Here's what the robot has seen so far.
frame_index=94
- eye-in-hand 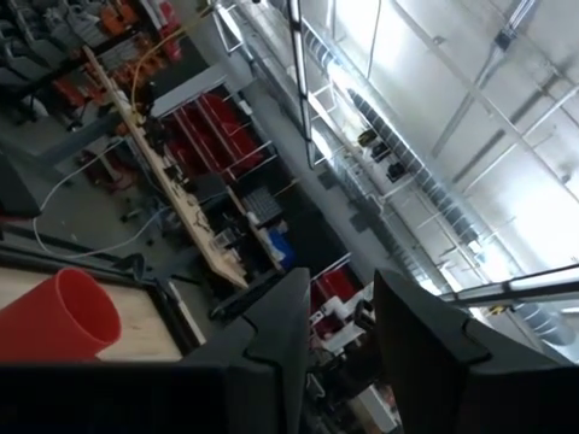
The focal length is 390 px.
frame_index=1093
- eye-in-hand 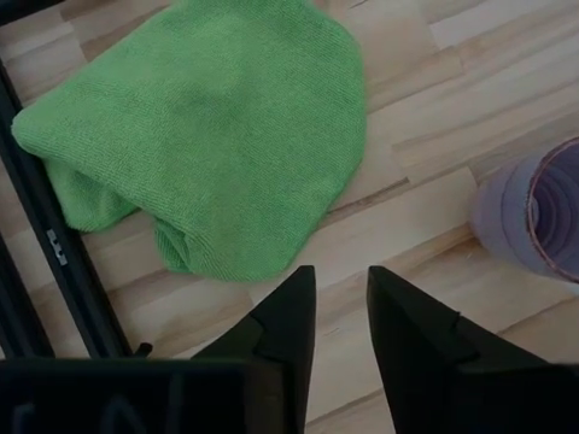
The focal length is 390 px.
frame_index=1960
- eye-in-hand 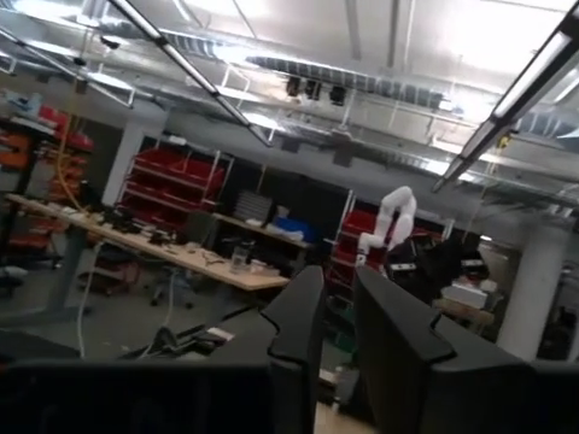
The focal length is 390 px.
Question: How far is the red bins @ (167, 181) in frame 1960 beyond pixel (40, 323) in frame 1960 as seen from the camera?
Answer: 1.88 metres.

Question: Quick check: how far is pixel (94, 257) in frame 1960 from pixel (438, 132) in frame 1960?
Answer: 3.52 metres.

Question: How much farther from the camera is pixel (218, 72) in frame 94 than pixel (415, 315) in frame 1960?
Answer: 4.54 metres.

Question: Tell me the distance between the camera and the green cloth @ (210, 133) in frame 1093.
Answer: 0.29 metres.

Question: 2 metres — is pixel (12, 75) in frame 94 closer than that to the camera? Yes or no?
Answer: No.

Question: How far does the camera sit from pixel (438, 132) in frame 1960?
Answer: 4.04 metres.

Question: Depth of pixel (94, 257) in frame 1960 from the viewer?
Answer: 3.39 metres.

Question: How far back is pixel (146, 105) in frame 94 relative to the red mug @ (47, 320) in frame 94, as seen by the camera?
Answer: 2.38 metres.

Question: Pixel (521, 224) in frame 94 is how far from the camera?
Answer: 3.14 metres.

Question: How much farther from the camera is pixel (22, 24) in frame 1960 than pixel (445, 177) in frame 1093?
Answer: 3.93 metres.

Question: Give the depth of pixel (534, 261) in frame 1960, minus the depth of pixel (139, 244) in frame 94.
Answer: 1.08 metres.

